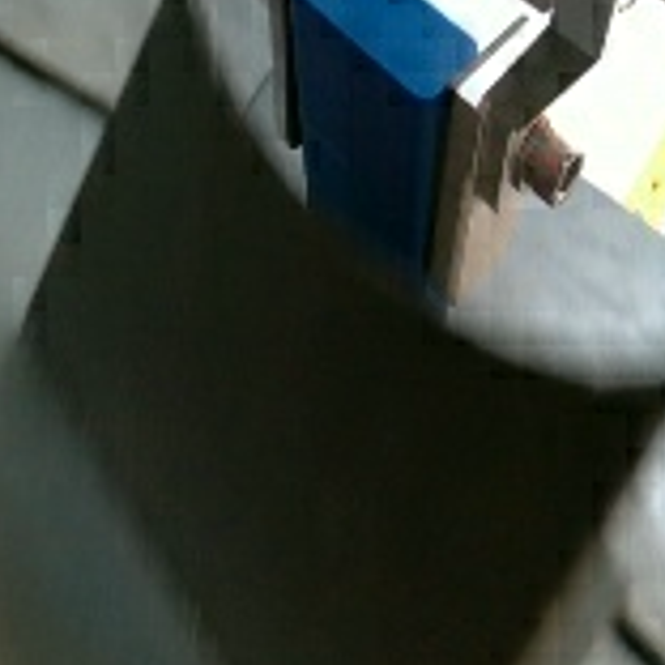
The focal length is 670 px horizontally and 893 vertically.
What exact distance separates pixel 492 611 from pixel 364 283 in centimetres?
4.2

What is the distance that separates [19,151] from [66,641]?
0.608 ft

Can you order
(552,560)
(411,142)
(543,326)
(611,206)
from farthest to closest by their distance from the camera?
1. (611,206)
2. (543,326)
3. (411,142)
4. (552,560)

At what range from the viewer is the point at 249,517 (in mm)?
116

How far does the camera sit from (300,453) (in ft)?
0.37

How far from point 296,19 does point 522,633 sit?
0.09m

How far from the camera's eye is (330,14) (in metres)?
0.12

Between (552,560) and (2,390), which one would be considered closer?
(552,560)

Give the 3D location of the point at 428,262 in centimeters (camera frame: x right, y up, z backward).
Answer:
(1.8, 1.0, -12.8)

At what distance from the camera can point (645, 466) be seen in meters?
0.09

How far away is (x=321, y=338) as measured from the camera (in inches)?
4.41

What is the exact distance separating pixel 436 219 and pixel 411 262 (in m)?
0.01

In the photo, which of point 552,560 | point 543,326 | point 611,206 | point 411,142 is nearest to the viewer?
point 552,560

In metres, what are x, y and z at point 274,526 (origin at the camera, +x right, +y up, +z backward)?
(-0.010, -0.024, -0.113)

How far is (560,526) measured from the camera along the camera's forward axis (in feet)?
0.29

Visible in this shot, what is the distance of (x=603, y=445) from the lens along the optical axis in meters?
0.09

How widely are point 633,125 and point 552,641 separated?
52.0cm

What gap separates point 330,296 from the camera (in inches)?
4.41

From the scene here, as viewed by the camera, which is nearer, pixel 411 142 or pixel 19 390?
pixel 411 142

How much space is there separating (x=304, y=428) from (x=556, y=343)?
0.28 meters

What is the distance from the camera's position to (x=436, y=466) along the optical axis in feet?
0.32

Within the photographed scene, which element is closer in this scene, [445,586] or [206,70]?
[445,586]

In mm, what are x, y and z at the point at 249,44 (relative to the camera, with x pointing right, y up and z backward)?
(-62, 162, -497)
